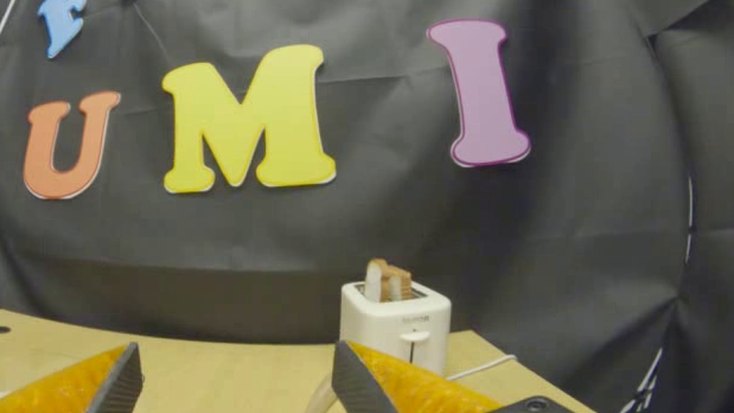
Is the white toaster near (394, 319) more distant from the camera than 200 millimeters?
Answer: Yes.
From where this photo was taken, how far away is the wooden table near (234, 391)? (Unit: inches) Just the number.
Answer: 19
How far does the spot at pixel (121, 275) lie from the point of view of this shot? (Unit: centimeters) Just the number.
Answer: 70
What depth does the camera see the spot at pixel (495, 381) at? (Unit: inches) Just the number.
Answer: 20
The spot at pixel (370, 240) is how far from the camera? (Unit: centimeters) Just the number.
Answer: 69
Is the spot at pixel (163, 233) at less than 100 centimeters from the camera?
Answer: Yes.
